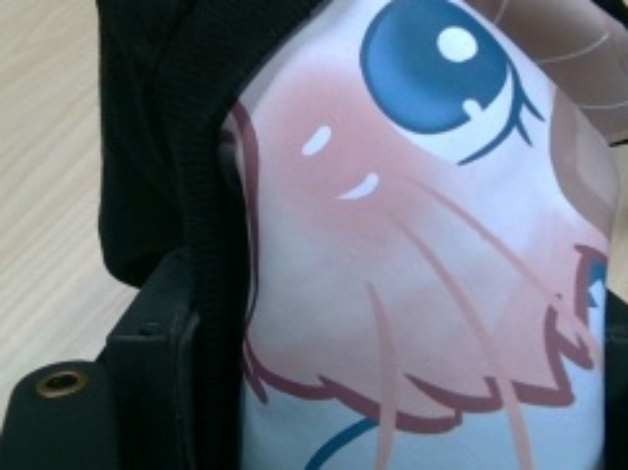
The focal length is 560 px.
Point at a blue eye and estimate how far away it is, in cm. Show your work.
Pixel: (443, 81)
Edge pixels: (379, 13), (503, 137)
Apparent size = √((503 − 379)² + (137 − 13)²) = 175 px
Physical size ≈ 2.0 cm
Distance = focal length × physical size / apparent size = 560 × 2.0 / 175 = 6.4 cm
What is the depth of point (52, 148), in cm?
28.8
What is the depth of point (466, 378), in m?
0.056
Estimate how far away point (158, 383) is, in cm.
7.2
